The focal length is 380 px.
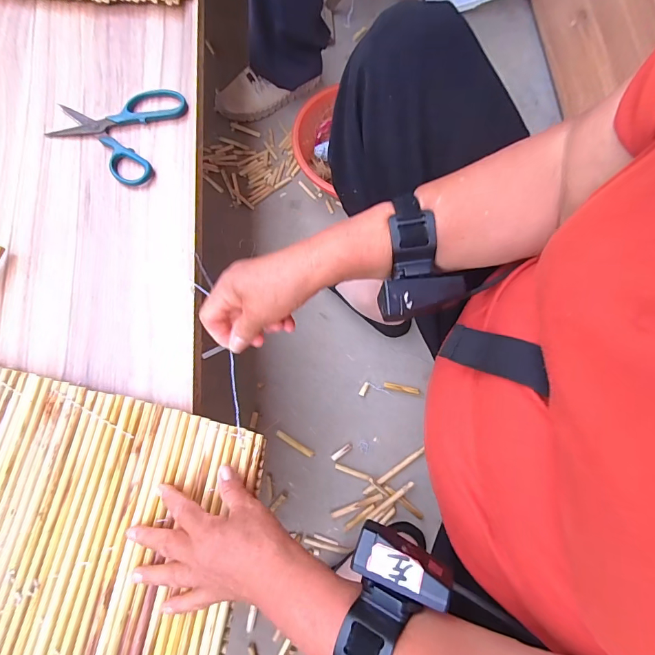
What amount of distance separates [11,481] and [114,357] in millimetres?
151

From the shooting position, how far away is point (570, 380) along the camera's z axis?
8.17 inches

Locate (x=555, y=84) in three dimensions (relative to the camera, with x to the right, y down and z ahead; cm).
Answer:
(49.6, -52.9, 83.7)

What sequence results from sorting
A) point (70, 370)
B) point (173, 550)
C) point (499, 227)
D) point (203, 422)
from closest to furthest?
point (499, 227), point (173, 550), point (203, 422), point (70, 370)

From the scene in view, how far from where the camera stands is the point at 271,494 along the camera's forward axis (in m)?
0.660

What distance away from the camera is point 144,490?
0.381 m

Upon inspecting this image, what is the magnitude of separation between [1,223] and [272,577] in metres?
0.519

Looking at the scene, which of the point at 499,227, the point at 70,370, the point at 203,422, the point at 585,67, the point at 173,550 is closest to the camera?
the point at 499,227

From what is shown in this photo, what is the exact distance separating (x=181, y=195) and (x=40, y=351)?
247 millimetres

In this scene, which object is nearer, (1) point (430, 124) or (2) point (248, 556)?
(2) point (248, 556)

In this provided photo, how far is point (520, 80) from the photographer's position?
2.773 ft

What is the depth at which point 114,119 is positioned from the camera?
505 millimetres

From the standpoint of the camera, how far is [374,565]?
273 millimetres

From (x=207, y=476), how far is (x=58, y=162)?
451 millimetres

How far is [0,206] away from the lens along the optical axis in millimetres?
488

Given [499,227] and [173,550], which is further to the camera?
[173,550]

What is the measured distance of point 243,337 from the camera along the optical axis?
0.359 m

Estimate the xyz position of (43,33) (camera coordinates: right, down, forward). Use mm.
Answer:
(-408, -423, 553)

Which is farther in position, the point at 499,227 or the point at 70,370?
the point at 70,370

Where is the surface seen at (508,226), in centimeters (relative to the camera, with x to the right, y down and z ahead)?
(14.1, -7.9, 30.1)

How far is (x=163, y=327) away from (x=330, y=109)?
0.573 metres

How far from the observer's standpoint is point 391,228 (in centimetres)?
31.2

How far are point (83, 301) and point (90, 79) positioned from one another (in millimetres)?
324
